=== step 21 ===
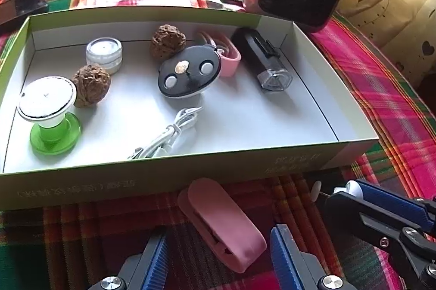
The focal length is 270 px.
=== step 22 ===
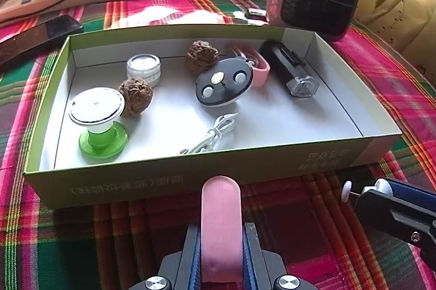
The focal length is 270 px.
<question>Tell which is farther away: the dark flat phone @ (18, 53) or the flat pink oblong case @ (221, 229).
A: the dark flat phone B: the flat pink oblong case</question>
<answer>A: the dark flat phone</answer>
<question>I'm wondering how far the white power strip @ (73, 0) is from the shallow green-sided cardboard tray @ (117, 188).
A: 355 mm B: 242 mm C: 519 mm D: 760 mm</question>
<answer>A: 355 mm</answer>
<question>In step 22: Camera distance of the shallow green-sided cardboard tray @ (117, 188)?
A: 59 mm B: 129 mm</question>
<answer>B: 129 mm</answer>
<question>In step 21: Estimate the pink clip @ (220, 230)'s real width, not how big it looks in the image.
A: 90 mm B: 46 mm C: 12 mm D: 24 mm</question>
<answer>D: 24 mm</answer>
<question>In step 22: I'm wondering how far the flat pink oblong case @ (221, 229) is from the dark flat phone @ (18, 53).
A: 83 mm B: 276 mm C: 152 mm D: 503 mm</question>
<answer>B: 276 mm</answer>
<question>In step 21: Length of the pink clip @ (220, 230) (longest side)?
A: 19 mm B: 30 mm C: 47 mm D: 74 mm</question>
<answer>C: 47 mm</answer>
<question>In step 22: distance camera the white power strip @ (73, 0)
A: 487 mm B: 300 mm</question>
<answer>B: 300 mm</answer>
